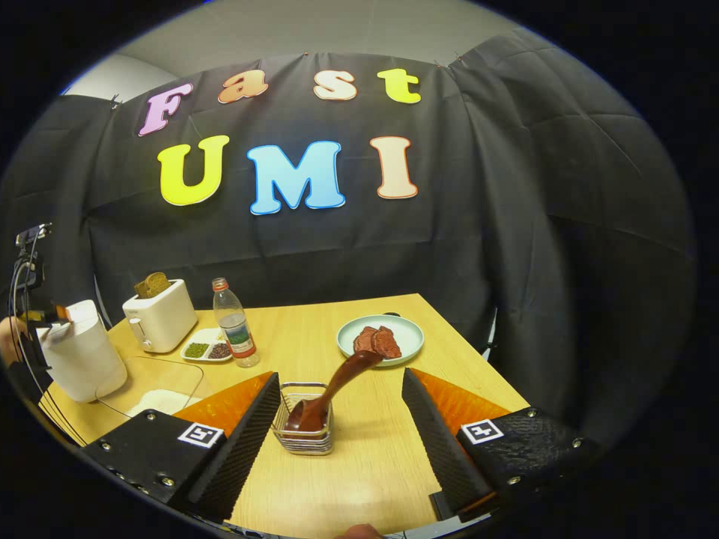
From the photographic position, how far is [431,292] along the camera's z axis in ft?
3.14

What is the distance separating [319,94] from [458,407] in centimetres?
116.1

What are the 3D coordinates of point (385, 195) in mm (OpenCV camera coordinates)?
(103, -323, 879)

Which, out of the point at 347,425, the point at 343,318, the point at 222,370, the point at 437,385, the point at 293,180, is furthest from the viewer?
the point at 293,180

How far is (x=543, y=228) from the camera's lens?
675 mm

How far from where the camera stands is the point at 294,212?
0.85 meters

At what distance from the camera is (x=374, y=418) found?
316 mm

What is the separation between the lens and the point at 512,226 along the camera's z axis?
0.78 m

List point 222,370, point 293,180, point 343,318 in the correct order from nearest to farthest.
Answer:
point 222,370, point 343,318, point 293,180

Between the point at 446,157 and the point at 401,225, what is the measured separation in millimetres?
400

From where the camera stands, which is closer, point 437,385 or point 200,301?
point 437,385

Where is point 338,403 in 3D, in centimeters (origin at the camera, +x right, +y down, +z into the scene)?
(-3.2, 26.2, 35.5)

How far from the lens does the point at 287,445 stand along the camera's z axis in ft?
0.73

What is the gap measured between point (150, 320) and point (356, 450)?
22.41 inches

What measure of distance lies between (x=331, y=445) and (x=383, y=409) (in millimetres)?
120

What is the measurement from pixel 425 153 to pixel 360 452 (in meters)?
1.07

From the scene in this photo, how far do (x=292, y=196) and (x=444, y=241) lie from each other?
0.62 meters

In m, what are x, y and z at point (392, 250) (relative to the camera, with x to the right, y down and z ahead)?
(0.130, -0.084, 0.921)

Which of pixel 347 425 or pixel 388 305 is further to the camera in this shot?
pixel 388 305

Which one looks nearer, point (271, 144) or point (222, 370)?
point (222, 370)

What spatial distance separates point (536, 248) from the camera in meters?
0.71

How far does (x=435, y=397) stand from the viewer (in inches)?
3.92

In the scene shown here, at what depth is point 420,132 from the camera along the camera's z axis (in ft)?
2.75
